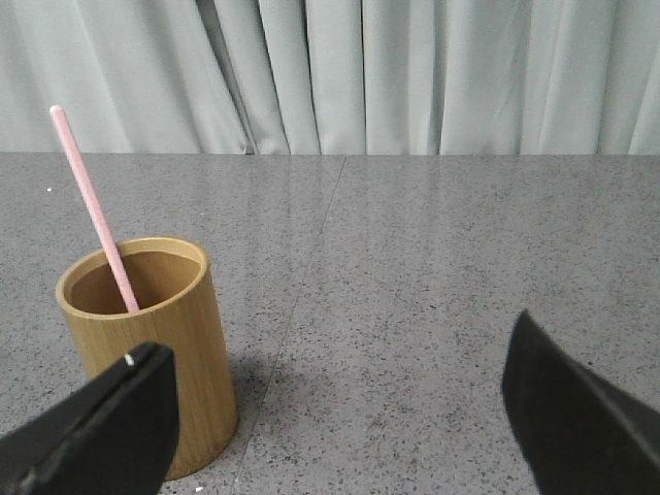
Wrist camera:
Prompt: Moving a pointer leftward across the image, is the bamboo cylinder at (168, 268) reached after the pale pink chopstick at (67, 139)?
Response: no

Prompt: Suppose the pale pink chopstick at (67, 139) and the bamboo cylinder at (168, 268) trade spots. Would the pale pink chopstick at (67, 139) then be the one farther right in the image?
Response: yes

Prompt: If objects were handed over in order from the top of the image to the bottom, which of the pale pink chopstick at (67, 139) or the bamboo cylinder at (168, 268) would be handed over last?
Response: the bamboo cylinder

